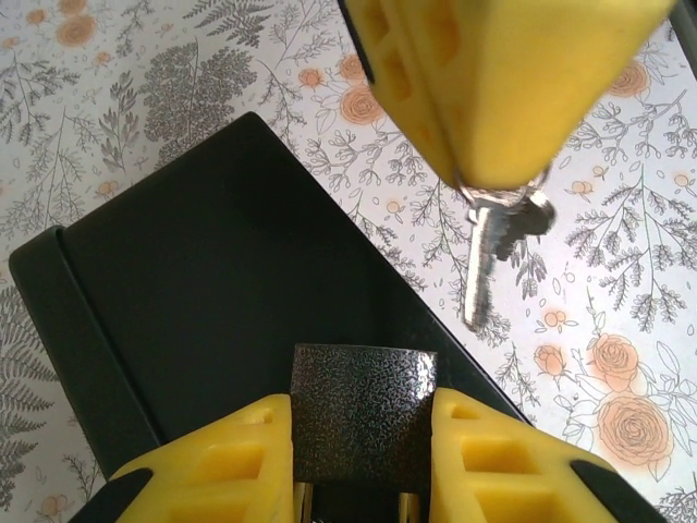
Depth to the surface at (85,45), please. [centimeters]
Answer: 40.6 centimeters
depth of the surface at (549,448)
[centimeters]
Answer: 6.7 centimeters
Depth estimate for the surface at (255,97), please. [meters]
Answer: 0.361 meters
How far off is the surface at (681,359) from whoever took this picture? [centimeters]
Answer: 25.5 centimeters
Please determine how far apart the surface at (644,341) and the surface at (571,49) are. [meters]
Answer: 0.259 meters
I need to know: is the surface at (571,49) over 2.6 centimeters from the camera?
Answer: yes
